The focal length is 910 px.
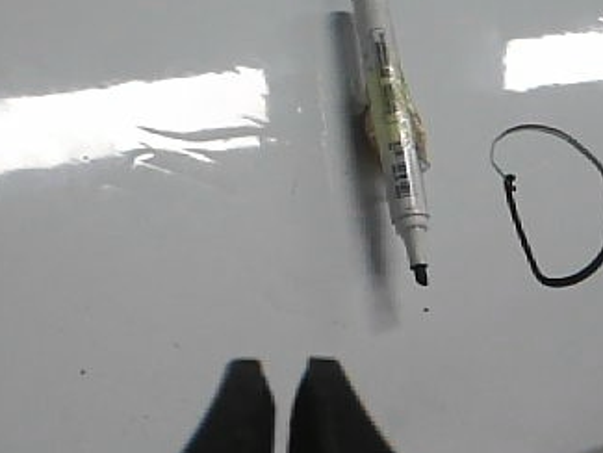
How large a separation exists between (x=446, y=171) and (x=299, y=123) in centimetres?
7.3

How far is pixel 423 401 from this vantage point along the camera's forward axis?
0.351 metres

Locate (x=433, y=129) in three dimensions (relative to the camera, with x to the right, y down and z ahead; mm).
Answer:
(58, -43, 402)

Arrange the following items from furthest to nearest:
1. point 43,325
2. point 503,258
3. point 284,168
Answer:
point 503,258 → point 284,168 → point 43,325

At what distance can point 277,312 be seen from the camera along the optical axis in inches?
13.08

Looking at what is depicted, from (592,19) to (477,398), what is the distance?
235mm

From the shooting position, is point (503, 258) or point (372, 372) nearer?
point (372, 372)

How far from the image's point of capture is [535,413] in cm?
37.6

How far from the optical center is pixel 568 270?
0.414 meters

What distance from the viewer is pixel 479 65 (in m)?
0.432

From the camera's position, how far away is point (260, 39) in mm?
371

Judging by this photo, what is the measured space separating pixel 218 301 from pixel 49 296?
5.9 centimetres

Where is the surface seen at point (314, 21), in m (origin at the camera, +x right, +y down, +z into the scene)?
(0.006, -0.089, 0.390)

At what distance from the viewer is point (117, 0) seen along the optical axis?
0.343 m

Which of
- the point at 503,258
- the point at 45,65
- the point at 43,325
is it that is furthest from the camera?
the point at 503,258

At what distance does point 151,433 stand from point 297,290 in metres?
0.077

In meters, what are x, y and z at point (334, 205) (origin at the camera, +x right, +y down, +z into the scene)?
(0.013, -0.008, 0.361)

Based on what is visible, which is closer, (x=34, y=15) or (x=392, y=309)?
(x=34, y=15)

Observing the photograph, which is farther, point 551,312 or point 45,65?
point 551,312

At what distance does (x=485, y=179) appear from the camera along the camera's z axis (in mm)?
408

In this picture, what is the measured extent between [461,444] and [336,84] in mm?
152

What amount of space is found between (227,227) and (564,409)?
16.2cm

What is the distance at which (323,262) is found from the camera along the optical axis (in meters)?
0.349
